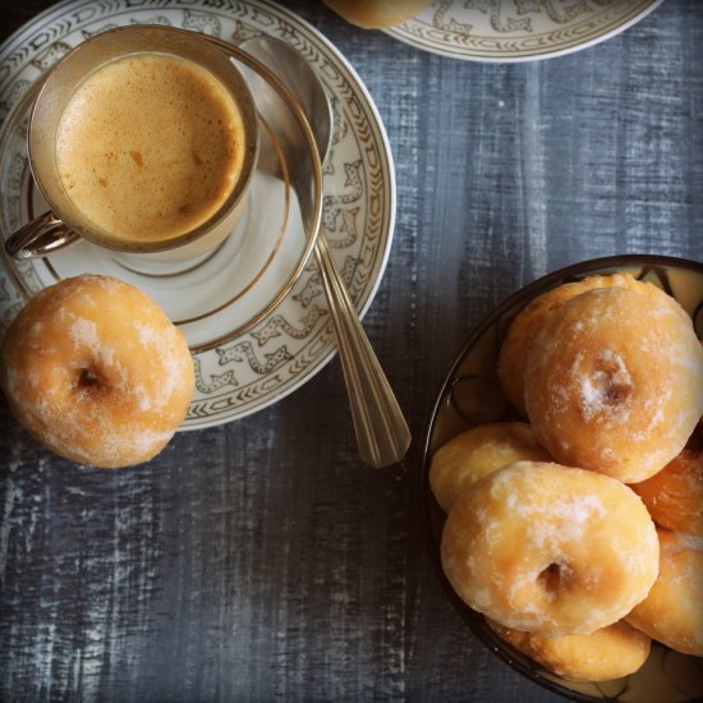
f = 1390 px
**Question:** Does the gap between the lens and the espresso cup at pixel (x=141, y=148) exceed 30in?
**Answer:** Nope.

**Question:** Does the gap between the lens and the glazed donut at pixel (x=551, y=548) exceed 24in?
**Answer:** Nope.

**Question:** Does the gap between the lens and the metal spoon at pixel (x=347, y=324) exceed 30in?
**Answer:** Nope.

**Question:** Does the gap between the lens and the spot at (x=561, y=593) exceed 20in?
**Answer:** Nope.

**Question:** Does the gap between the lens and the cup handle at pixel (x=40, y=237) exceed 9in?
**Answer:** Yep.

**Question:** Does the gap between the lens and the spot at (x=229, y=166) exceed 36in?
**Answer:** Nope.

